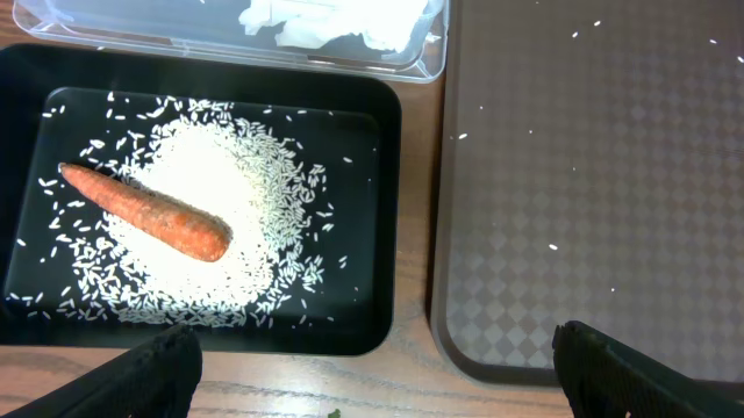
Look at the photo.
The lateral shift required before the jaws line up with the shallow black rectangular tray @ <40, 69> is 23.5 centimeters to the left.
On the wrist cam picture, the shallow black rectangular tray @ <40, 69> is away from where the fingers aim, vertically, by 4.5 centimeters up.
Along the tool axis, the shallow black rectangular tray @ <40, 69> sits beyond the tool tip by 20.8 centimeters.
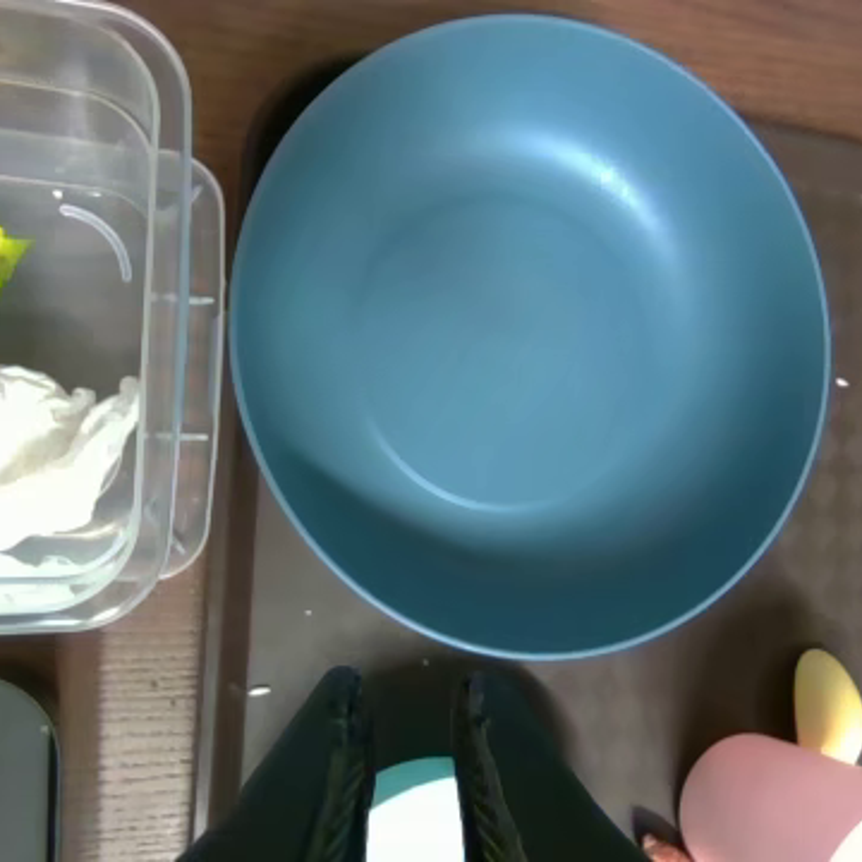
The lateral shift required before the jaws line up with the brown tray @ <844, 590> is 18.5 centimeters to the right.
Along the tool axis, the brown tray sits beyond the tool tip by 19.3 centimeters.
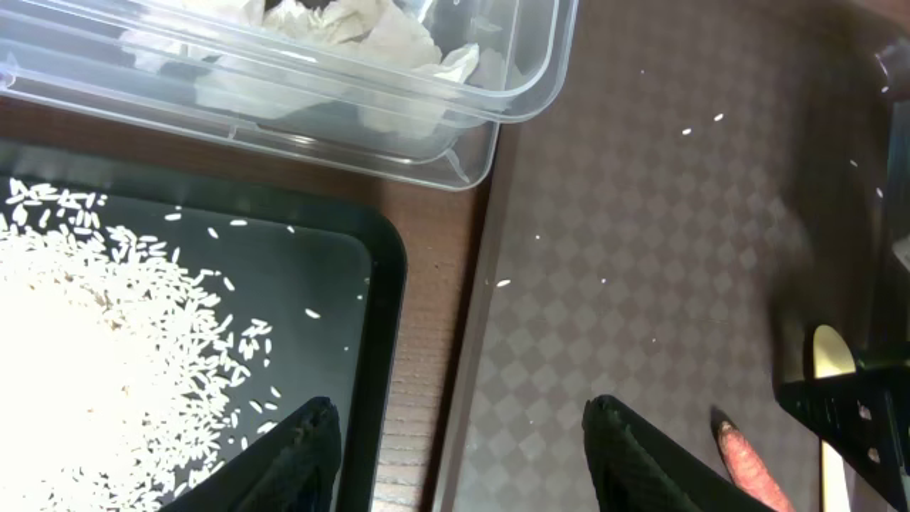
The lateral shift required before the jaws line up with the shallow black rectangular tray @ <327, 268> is 6.1 centimeters to the left.
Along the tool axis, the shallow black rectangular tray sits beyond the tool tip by 12.1 centimeters.
